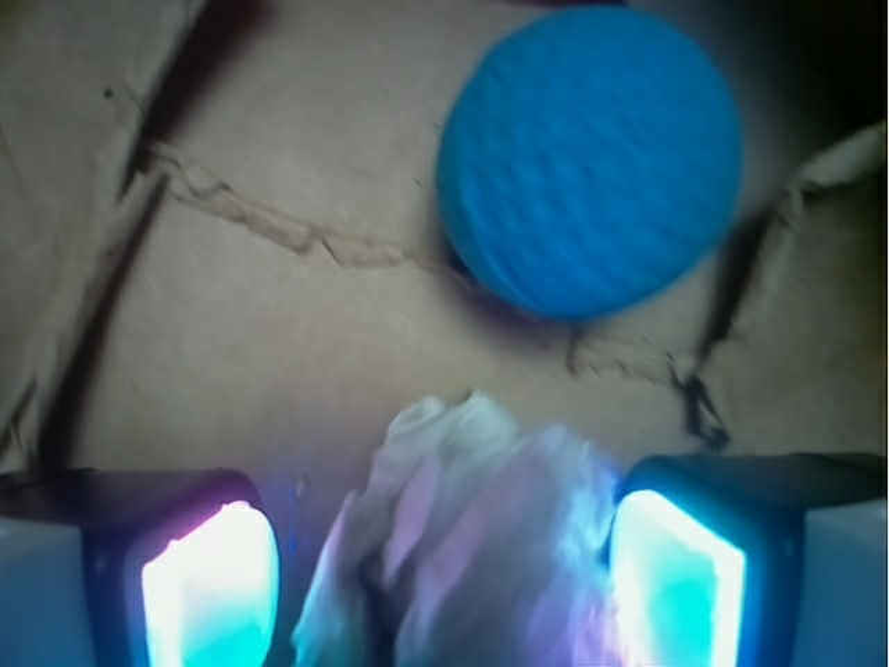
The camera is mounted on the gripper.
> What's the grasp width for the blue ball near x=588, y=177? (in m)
0.038 metres.
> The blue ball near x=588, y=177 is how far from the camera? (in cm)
4.9 centimetres.
